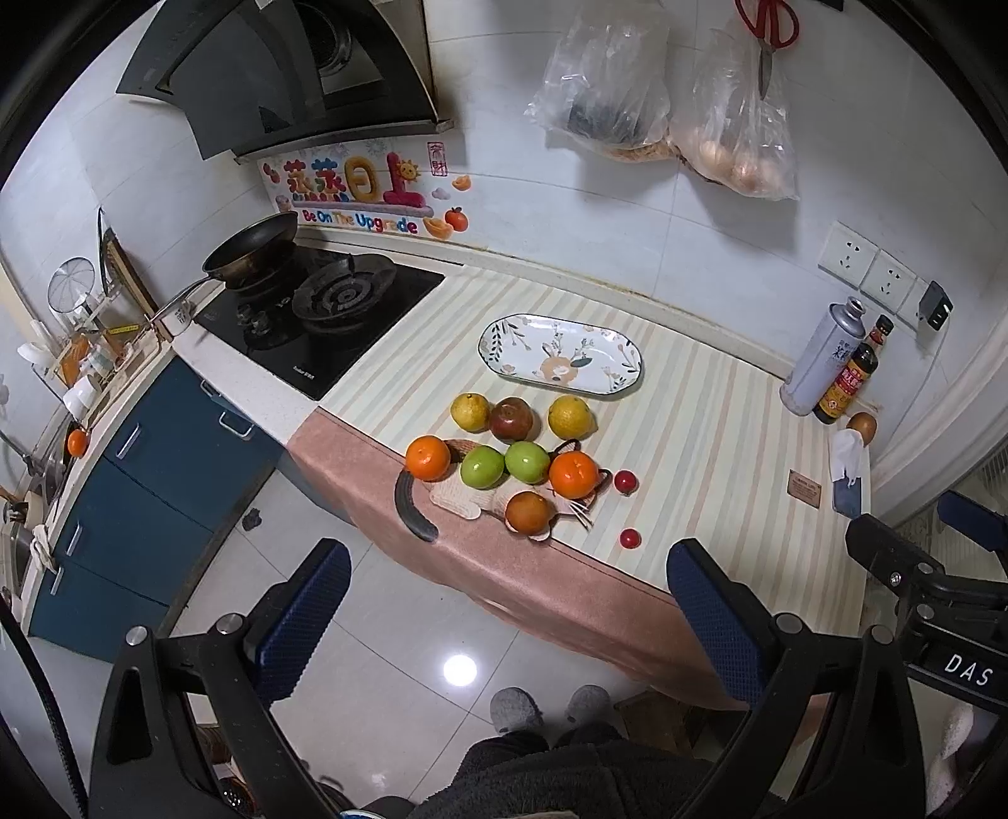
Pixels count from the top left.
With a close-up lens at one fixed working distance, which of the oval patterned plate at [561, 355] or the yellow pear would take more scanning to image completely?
The oval patterned plate
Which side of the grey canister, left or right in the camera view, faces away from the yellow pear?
Right
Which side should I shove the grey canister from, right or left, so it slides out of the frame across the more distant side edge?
Right
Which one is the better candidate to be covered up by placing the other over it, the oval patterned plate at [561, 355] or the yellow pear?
The yellow pear
